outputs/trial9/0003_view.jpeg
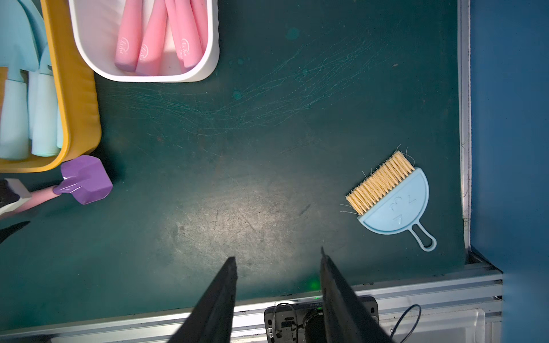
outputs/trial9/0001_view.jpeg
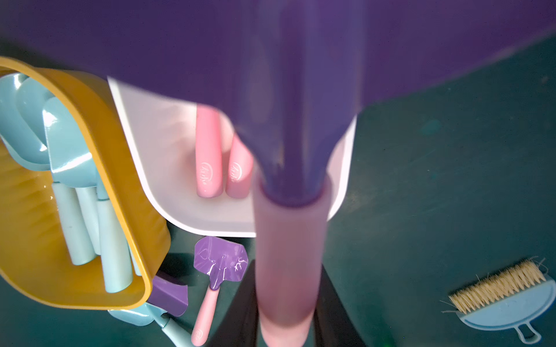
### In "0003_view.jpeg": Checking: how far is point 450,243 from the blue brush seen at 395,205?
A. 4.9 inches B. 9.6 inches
A

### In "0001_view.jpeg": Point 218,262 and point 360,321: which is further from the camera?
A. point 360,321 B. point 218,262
A

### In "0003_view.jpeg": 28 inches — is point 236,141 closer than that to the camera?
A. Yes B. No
A

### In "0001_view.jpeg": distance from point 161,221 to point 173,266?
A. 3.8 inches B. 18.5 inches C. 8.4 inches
A

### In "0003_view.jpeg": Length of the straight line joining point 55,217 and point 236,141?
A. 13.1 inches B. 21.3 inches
A

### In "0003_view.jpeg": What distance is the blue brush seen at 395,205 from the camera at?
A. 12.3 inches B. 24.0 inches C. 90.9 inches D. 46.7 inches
A

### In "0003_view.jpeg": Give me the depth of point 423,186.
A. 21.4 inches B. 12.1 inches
B

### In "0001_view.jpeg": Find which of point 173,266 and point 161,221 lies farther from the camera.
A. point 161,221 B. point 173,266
B

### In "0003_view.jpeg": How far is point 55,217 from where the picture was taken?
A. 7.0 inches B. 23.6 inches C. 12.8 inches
C

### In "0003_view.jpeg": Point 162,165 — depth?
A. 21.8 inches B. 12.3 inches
B

